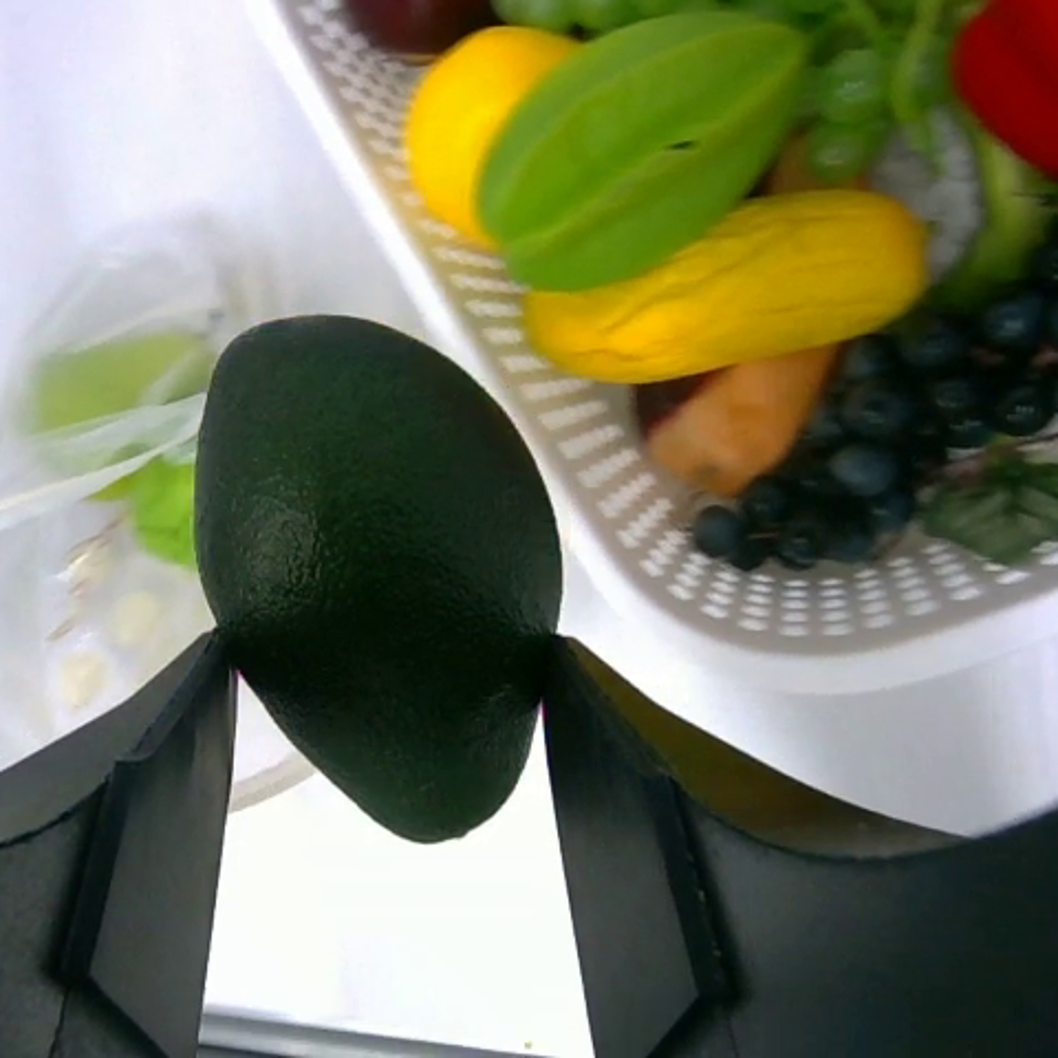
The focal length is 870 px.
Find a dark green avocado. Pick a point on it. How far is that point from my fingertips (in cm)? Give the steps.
Where the fingertips would meet: at (390, 651), depth ≈ 14.9 cm
Dark green avocado: at (380, 563), depth ≈ 12.2 cm
Ahead = object depth - fingertip depth = 12.2 - 14.9 = -2.7 cm
Right of the fingertips ≈ -0.1 cm
Down from the fingertips ≈ -1.6 cm
Distance = √(ahead² + right² + down²) = √((-2.7)² + (-0.1)² + (-1.6)²) = 3.1 cm
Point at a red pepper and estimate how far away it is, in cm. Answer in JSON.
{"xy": [1006, 87], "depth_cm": 21.7}
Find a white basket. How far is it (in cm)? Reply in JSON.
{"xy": [829, 629], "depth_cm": 25.1}
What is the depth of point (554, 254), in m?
0.24
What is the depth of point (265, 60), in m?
0.40
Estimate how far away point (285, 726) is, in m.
0.14
